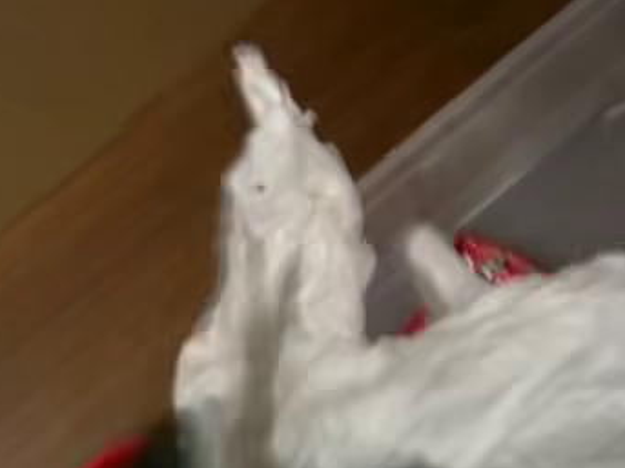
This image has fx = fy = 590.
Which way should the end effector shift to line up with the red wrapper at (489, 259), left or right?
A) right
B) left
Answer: A
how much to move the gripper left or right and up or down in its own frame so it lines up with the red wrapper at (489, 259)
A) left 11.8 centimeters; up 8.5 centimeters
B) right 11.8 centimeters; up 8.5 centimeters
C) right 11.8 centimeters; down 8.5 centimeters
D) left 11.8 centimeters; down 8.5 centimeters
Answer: C
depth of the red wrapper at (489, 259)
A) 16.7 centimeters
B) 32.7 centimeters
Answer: B
